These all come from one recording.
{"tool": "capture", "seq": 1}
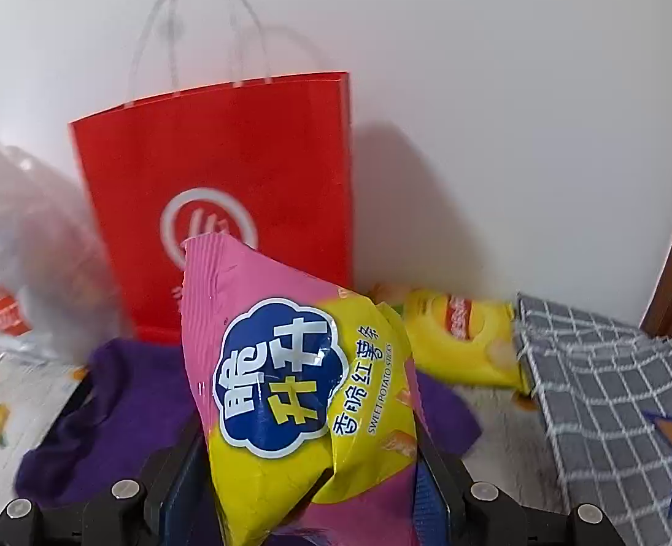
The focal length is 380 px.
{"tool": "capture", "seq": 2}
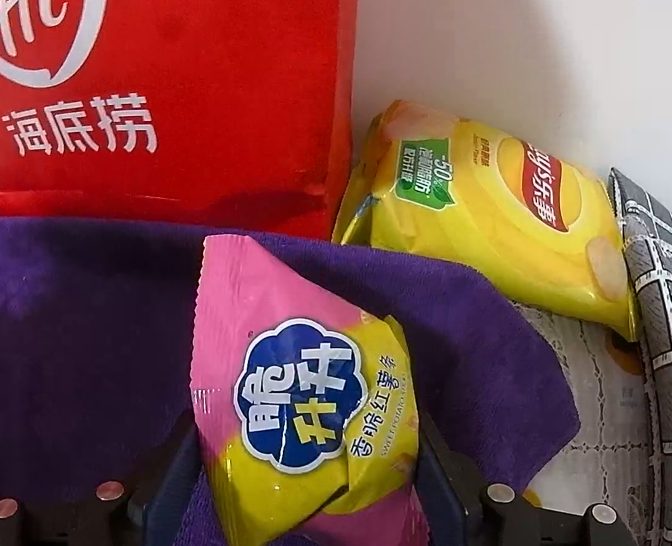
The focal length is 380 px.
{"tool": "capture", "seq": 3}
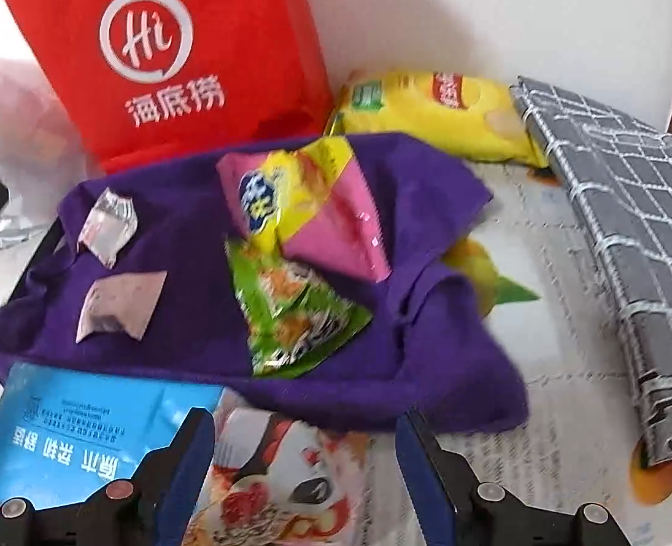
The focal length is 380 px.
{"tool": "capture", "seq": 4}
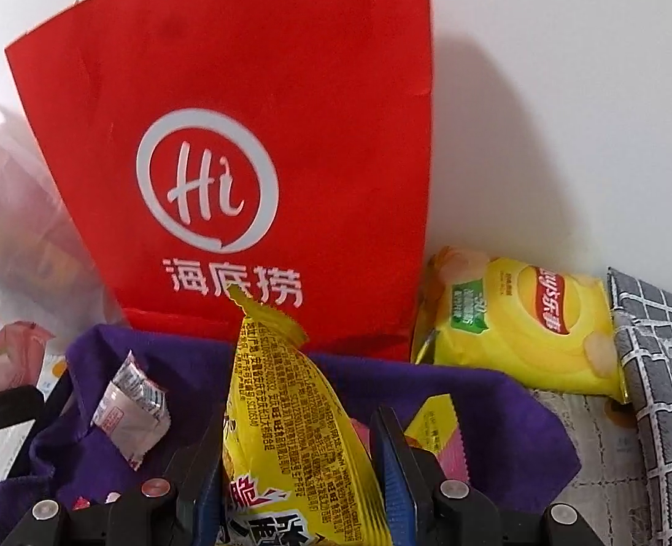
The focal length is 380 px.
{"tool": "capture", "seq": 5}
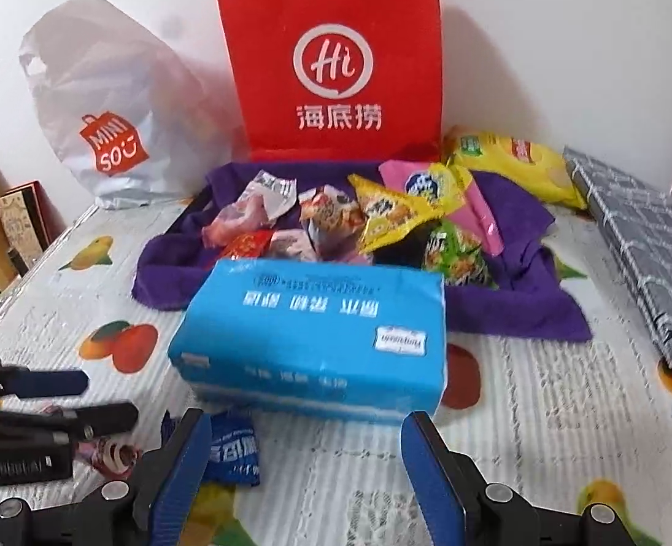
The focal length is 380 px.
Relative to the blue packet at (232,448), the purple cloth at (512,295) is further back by 5.3cm.
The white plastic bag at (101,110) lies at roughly 35.1cm from the camera.
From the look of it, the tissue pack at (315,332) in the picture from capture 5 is 19.6cm from the camera.
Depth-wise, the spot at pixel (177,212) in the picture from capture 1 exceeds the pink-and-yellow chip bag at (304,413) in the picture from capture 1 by 19.9cm.
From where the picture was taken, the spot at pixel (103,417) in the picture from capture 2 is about 13.4cm away.
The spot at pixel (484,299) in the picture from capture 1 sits 43.6cm from the camera.
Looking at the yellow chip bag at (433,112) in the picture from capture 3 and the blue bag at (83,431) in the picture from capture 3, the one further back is the yellow chip bag.
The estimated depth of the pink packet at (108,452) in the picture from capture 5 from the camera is 17.4cm.
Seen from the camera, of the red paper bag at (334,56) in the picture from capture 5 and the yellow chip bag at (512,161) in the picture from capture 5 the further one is the yellow chip bag.
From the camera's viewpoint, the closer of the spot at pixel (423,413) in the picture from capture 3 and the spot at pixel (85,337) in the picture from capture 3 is the spot at pixel (423,413) in the picture from capture 3.
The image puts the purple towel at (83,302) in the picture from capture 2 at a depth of 16.6cm.
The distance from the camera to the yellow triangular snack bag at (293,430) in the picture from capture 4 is 8.9cm.
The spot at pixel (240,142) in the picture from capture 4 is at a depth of 16.2cm.
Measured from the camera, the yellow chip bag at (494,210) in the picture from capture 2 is 17.0cm away.
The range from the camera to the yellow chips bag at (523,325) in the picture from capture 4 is 24.4cm.
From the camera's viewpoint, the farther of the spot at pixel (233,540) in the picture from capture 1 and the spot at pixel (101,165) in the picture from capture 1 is the spot at pixel (101,165) in the picture from capture 1.
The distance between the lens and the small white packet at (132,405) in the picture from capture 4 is 22.1cm.
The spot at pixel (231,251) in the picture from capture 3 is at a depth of 19.5cm.
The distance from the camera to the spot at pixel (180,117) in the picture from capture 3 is 27.8cm.
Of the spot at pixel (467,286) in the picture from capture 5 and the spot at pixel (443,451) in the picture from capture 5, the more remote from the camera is the spot at pixel (467,286) in the picture from capture 5.
